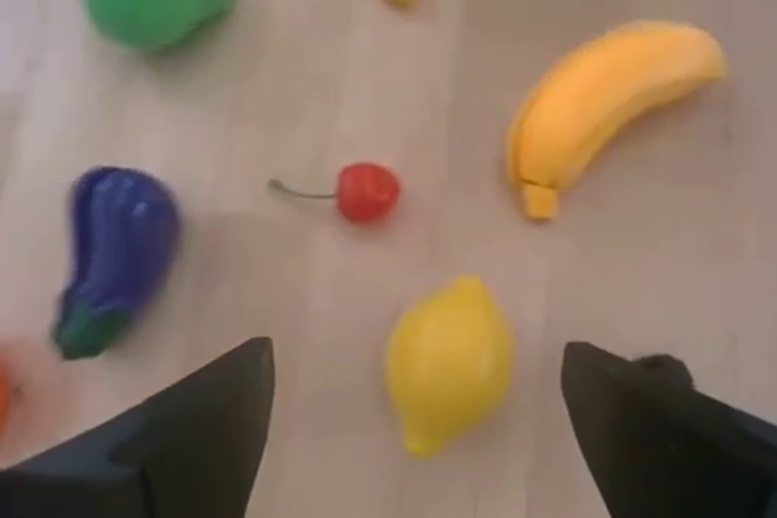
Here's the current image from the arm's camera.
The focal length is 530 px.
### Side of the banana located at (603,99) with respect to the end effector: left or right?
right

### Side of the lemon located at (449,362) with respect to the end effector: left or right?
right

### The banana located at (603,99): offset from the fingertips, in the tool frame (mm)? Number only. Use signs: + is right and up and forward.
[74, 54, 106]

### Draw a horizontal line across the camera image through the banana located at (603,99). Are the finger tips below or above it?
below

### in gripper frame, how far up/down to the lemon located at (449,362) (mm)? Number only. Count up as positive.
-25

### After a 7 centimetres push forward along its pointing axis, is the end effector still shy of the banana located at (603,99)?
yes

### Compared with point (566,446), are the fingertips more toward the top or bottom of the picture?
top

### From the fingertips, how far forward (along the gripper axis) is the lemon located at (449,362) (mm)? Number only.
52

